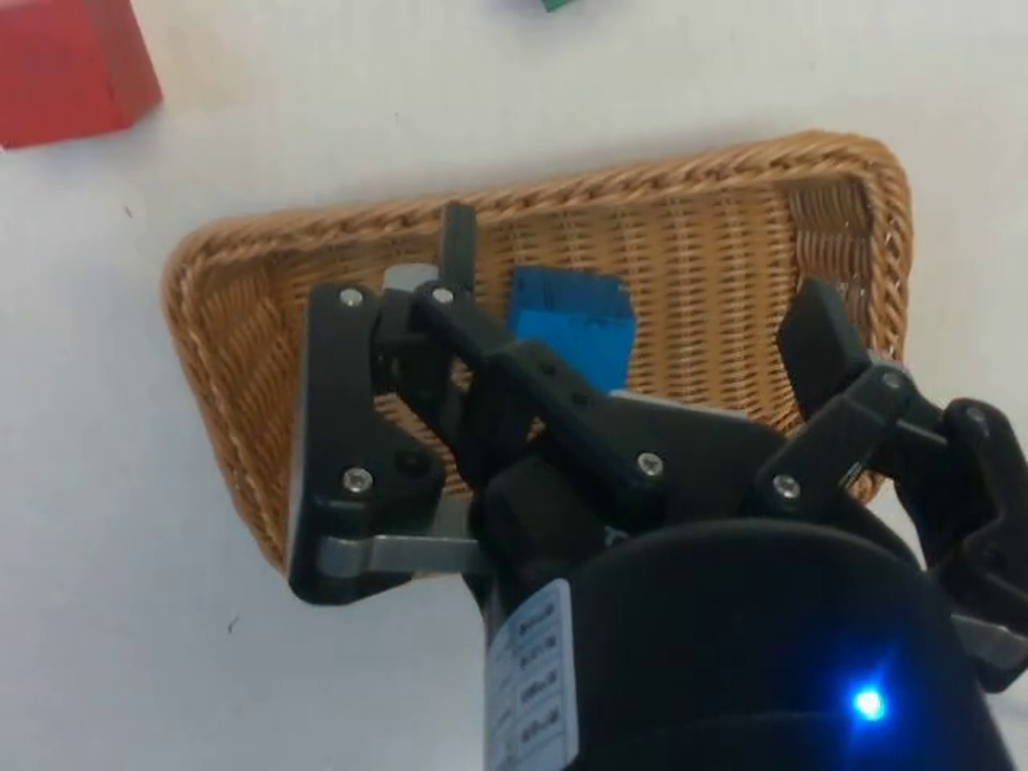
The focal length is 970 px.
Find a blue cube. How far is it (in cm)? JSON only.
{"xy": [580, 312], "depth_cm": 40.2}
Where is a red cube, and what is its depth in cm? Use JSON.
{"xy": [76, 71], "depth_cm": 35.5}
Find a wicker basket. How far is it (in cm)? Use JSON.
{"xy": [712, 233], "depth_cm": 44.4}
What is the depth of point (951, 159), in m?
0.44
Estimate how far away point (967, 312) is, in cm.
48.5
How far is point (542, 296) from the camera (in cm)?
41.2
